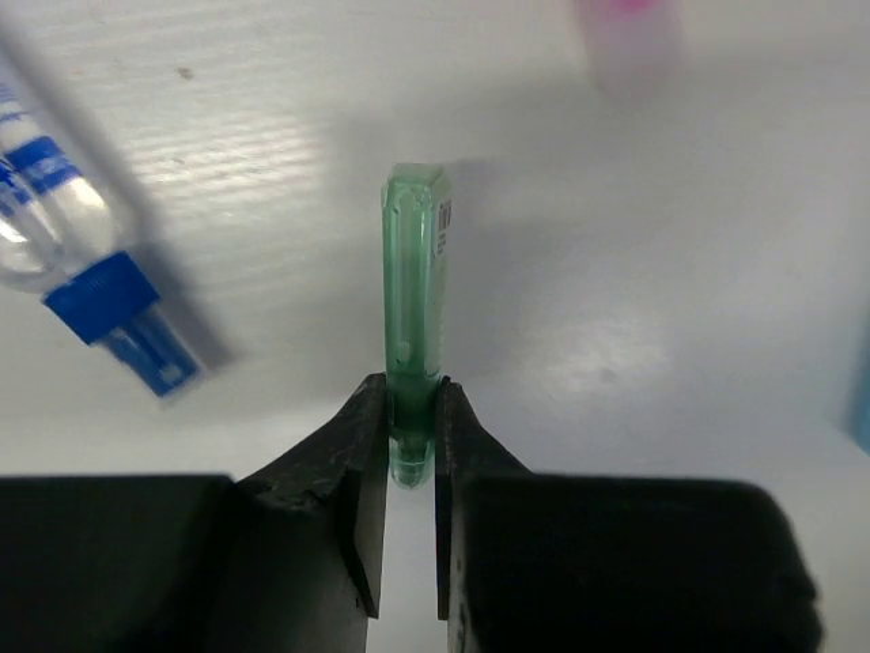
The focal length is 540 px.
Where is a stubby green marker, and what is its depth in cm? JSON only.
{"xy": [411, 278], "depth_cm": 11.3}
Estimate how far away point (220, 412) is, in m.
0.167
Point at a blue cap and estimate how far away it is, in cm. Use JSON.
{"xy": [102, 298], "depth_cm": 13.5}
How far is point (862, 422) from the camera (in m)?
0.189
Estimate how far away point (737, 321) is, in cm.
17.5
